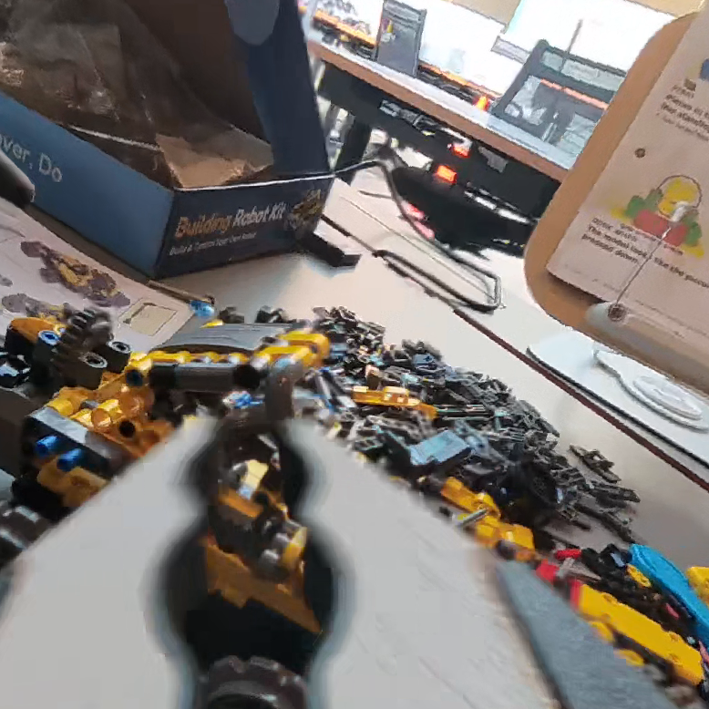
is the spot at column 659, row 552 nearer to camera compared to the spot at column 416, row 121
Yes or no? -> Yes.
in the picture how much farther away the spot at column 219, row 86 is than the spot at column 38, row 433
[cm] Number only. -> 33.2
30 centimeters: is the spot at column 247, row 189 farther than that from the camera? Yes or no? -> Yes.
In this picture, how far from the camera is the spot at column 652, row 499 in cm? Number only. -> 49.2
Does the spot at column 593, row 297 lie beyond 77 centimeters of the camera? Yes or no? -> No.
